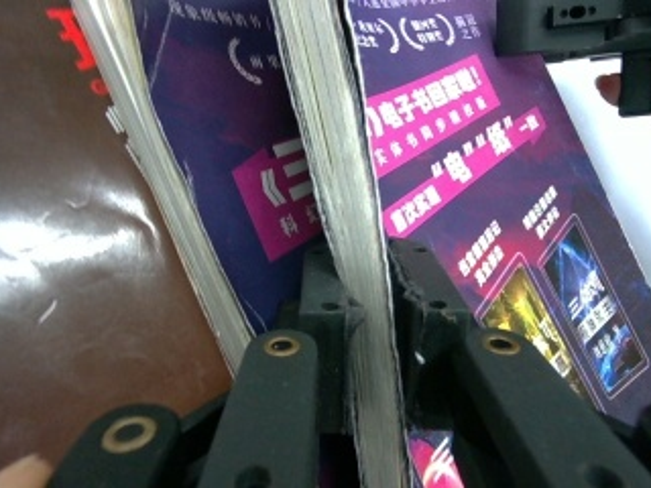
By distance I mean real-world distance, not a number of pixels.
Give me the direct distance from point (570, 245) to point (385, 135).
~10.2 cm
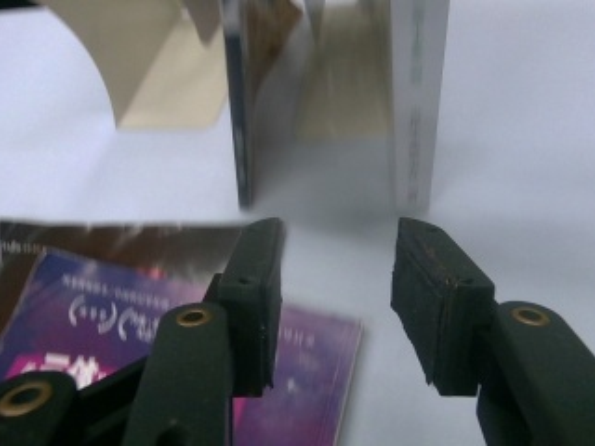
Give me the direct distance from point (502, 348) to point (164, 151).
~25.8 cm
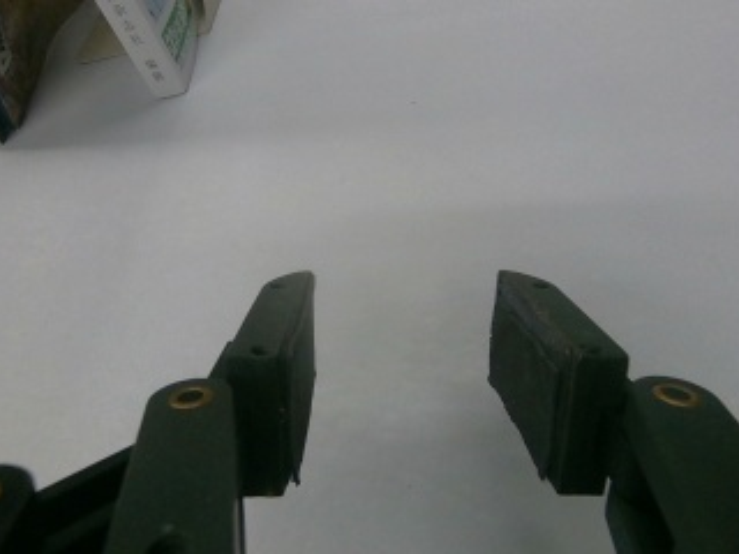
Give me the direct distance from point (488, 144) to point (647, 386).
~12.4 cm
